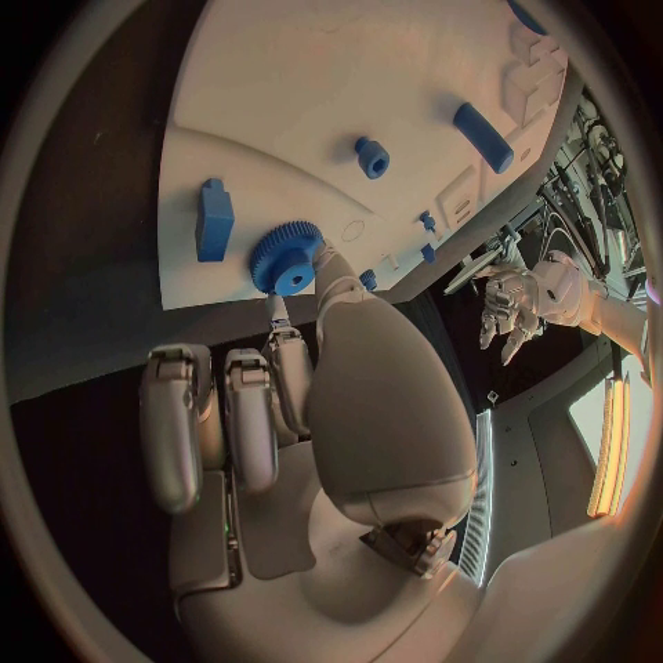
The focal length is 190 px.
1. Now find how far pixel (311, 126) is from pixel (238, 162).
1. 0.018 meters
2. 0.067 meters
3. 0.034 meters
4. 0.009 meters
3
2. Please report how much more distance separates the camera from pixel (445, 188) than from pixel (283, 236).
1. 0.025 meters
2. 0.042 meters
2
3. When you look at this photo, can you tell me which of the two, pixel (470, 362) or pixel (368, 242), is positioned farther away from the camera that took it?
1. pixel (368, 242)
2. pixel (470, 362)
2
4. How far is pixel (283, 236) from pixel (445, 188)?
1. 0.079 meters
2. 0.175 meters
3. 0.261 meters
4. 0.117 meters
2
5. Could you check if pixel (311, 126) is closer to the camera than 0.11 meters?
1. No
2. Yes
2
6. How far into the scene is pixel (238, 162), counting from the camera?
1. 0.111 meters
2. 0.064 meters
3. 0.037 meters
2
